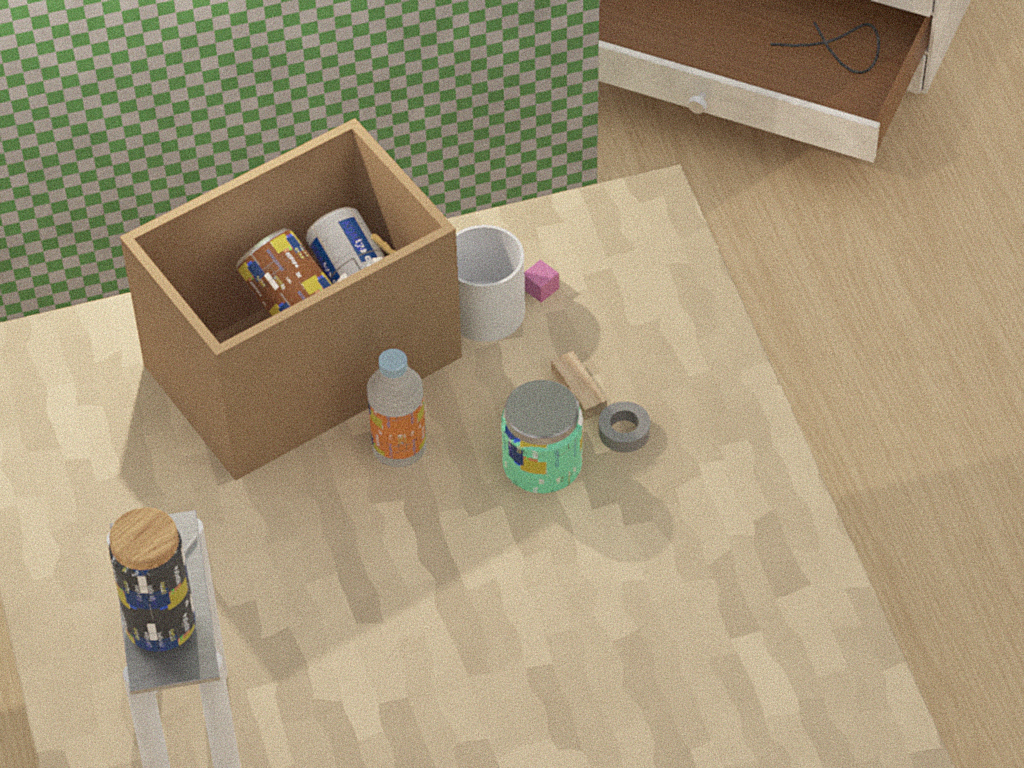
From the camera, how far is the bottle located at x=396, y=411?
=> Roughly 313cm.
Measure the straight-line distance from the mug located at x=490, y=282 to the bottle located at x=396, y=411.
=> Roughly 30cm.
How far off is the mug located at x=490, y=282 from whoever took this picture?
=> Roughly 337cm.
